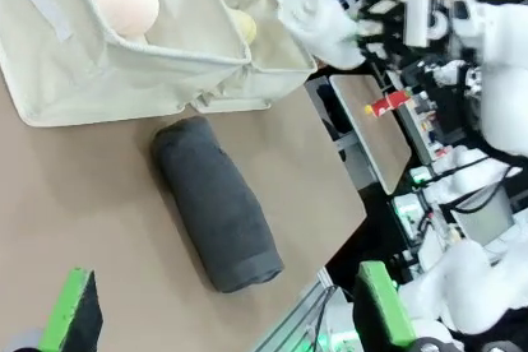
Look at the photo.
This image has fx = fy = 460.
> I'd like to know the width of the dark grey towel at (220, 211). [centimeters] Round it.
roughly 8 cm
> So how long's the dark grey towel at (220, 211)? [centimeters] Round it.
roughly 20 cm
